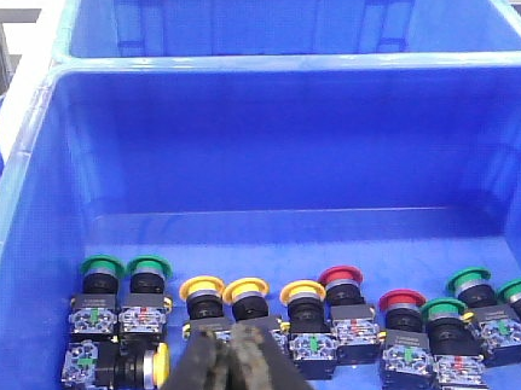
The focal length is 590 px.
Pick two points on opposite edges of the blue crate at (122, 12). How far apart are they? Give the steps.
Physical size ≈ 42.7 cm
Edges: (63, 15), (515, 12)
Size in the image = √((515 - 63)² + (15 - 12)²) = 452 px
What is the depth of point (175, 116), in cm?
51.0
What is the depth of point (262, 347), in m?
0.105
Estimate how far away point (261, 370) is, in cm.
9.6
